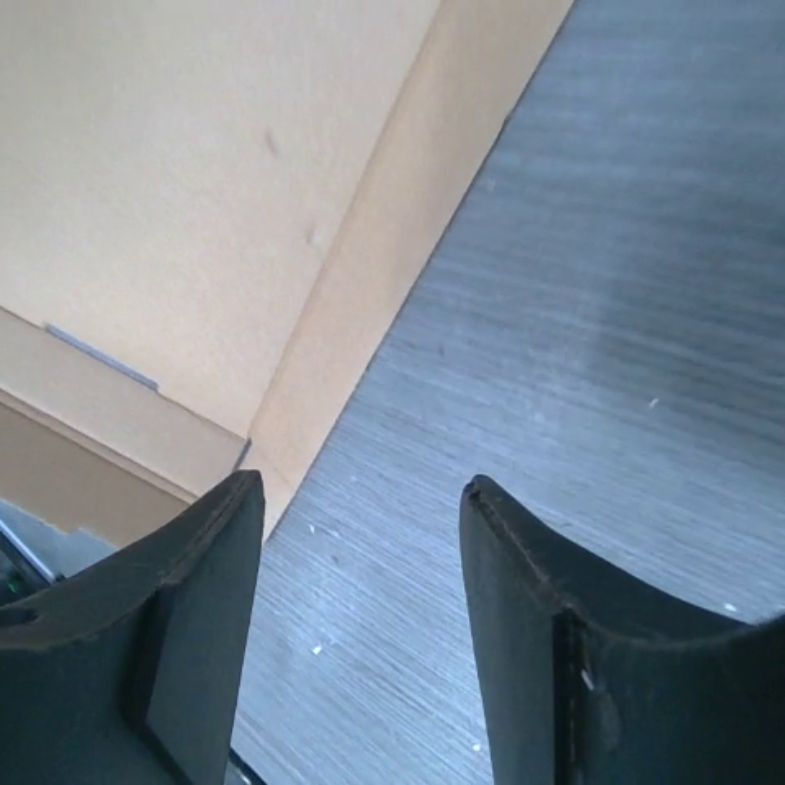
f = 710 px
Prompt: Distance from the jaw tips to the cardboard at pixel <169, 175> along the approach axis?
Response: approx. 13.1 centimetres

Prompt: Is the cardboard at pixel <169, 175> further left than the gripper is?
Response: yes

